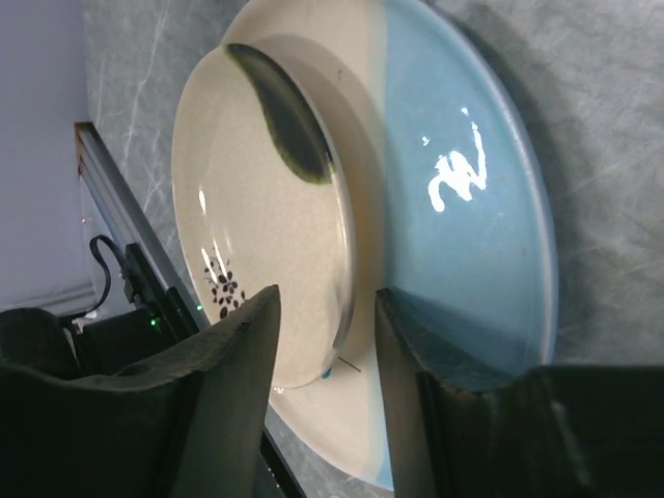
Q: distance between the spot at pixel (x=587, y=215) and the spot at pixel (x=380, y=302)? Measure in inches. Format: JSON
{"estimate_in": 2.4}
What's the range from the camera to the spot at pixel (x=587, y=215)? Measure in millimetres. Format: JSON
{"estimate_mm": 103}
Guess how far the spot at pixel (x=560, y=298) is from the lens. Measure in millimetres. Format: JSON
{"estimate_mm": 112}
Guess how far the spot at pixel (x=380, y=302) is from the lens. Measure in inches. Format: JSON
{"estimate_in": 4.9}
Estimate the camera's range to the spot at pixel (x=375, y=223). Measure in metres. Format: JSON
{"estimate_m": 0.147}
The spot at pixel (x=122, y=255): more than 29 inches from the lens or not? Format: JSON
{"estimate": false}
